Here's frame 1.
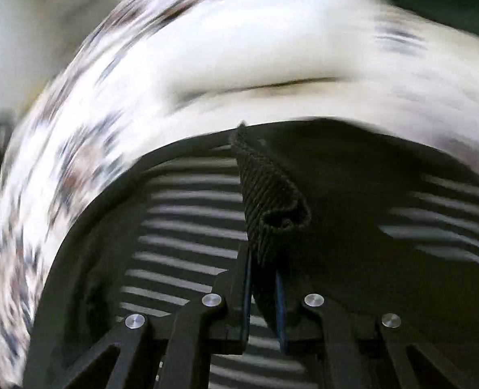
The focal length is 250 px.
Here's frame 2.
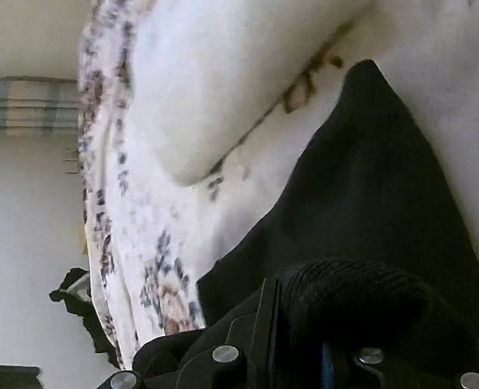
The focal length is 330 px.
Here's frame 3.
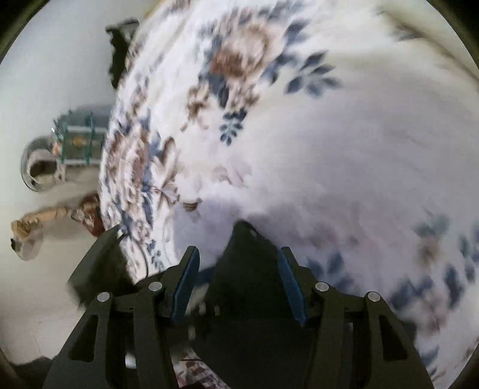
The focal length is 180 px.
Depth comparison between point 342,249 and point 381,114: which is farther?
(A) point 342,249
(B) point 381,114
(A)
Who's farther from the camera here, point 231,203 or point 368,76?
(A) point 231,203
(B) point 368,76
(A)
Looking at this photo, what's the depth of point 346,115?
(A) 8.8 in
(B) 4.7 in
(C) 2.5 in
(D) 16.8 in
(B)
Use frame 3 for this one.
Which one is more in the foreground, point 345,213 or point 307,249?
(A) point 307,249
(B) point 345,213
(B)
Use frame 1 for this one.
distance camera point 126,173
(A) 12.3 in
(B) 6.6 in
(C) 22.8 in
(B)
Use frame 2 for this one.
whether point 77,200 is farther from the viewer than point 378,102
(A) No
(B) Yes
(B)
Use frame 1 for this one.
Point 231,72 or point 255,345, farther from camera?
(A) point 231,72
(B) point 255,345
(A)
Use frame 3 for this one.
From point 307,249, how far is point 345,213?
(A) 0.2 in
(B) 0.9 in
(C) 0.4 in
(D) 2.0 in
(D)
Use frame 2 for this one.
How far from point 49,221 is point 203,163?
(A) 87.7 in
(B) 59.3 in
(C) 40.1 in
(B)
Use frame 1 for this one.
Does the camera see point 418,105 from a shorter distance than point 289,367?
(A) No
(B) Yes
(A)
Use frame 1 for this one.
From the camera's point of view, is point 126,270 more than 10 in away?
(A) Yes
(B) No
(B)
